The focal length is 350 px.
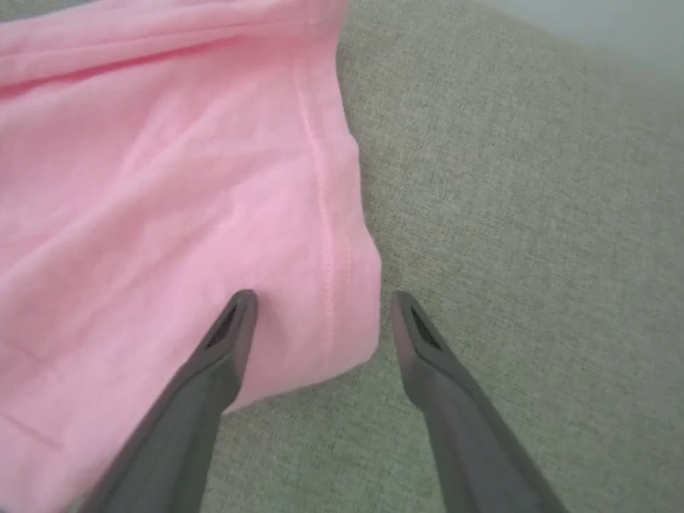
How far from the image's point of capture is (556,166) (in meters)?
0.172

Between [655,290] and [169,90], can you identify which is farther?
[655,290]

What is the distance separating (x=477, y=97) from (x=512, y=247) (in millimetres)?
79

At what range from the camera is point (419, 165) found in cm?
15.8

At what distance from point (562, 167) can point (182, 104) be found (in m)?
0.174

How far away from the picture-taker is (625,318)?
0.154 m

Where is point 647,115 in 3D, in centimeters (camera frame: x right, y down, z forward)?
(16.7, -7.8, 19.5)

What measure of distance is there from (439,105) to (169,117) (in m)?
0.122

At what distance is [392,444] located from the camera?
4.91 inches

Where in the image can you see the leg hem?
(331,235)

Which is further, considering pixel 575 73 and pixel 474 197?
pixel 575 73

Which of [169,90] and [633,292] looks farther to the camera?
[633,292]

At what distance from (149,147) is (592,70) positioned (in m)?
0.233

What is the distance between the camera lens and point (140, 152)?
0.407 feet

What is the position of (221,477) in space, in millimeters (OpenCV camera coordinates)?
(-40, 74, 114)

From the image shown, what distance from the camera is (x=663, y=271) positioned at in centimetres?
16.5

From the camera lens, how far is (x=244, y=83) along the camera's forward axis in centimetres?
13.9

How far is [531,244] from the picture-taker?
0.156 m
